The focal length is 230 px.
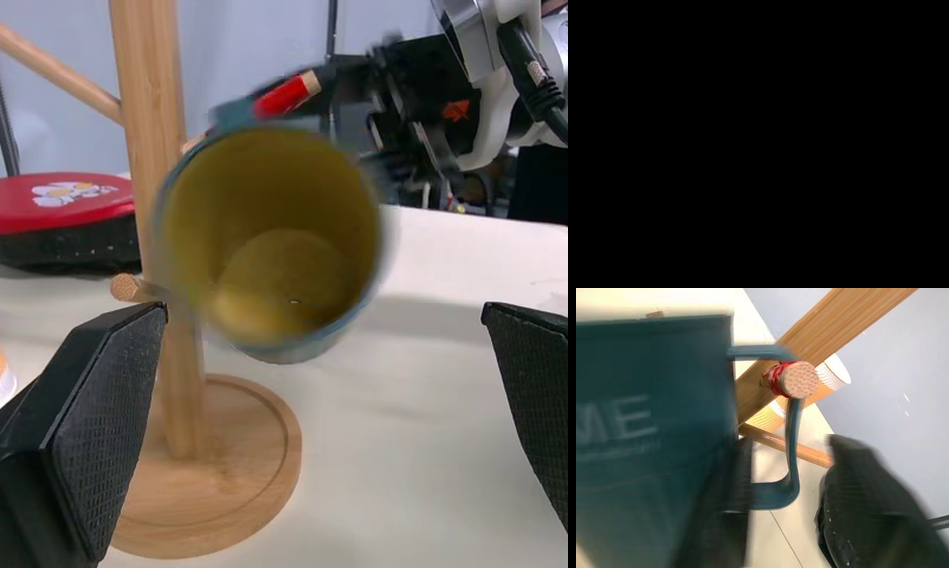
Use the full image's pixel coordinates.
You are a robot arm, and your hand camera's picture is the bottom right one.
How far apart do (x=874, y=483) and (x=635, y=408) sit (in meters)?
0.069

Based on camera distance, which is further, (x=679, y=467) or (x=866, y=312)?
(x=866, y=312)

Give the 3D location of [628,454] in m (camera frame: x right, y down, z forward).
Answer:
(-0.038, 0.008, 0.067)

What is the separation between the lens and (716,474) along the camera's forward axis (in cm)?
7.2

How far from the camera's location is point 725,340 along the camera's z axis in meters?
0.078

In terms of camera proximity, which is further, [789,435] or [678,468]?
[789,435]

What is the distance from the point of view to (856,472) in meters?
0.069

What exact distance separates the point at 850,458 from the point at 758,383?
0.074m

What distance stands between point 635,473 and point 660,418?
2.0cm

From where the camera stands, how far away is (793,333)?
0.121 meters

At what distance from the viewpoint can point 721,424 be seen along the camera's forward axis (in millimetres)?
83

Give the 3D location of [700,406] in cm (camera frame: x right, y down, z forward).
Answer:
(-1.9, -0.7, 7.2)

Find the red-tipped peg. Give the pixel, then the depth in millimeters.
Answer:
[795, 380], 78 millimeters

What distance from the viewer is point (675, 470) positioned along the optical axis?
76mm

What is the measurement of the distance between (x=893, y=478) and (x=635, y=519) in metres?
0.087

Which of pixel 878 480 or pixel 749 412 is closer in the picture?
pixel 878 480

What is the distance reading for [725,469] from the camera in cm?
7.3

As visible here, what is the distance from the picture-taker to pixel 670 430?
69 millimetres
